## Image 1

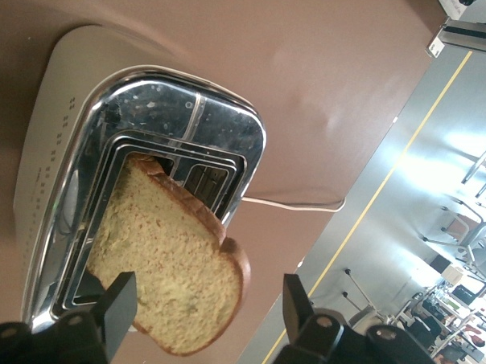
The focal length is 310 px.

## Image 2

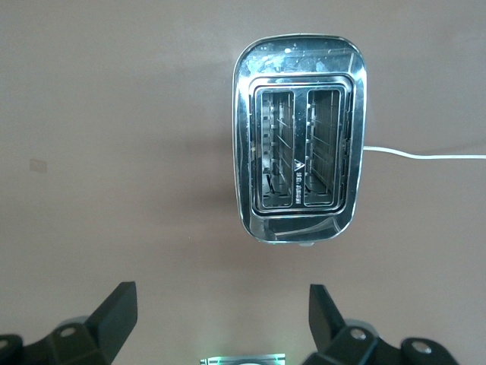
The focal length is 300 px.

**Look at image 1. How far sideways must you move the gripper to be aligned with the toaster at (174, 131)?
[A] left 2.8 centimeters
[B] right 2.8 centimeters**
A

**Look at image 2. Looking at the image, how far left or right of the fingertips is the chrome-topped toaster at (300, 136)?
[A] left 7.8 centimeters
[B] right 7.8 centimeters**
B

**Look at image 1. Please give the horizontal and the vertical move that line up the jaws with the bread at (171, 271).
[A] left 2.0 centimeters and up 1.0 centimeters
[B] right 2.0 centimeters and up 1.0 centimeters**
A

